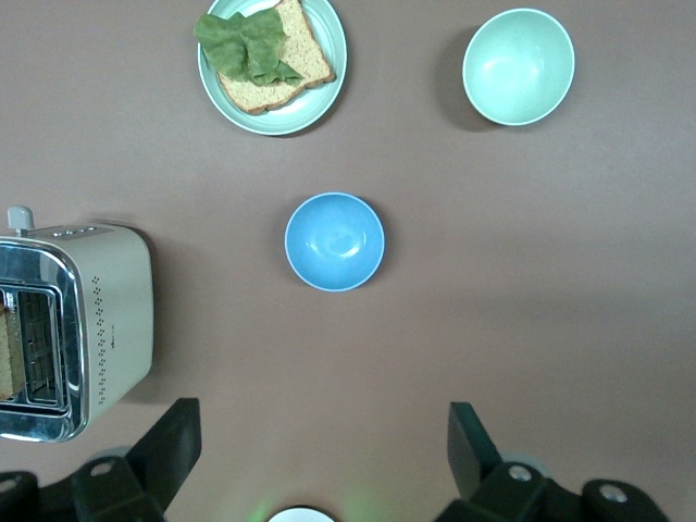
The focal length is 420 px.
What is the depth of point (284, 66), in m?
0.553
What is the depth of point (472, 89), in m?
0.545
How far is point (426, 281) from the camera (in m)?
0.628
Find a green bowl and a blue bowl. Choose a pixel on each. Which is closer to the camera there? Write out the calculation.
Green bowl: at (518, 67), depth ≈ 55.3 cm
Blue bowl: at (334, 233), depth ≈ 61.8 cm
Depths: 55.3 < 61.8
Closer: green bowl
